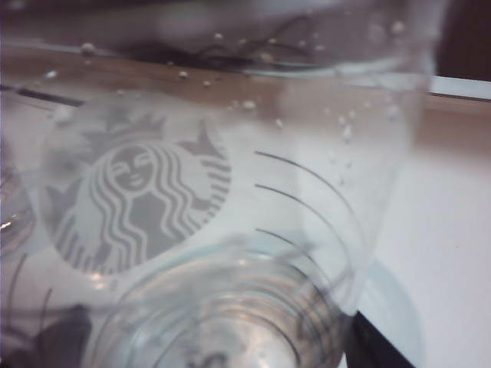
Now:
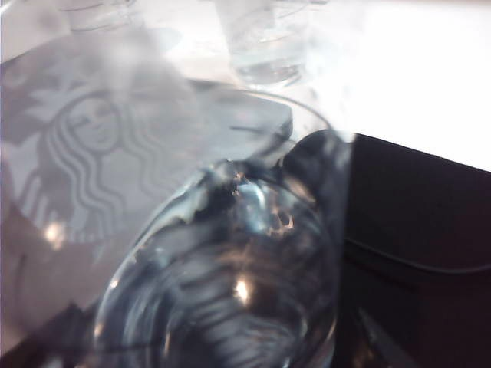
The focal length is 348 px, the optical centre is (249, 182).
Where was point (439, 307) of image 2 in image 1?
out of view
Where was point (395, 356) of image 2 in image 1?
on the gripper
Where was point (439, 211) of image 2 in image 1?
out of view
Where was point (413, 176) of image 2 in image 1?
out of view
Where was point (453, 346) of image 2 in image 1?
out of view
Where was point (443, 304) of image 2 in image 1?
out of view
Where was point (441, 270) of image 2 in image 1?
out of view
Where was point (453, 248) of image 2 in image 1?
out of view
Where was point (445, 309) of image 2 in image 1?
out of view
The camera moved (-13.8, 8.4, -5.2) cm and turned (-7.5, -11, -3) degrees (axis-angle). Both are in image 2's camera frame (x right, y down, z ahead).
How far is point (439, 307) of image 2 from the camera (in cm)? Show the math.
Same point in image 1: out of view, so can't triangulate
Depth: about 13.0 cm
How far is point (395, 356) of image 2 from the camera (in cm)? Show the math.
Same point in image 1: it moves with the camera, so can't triangulate
Depth: about 7.9 cm
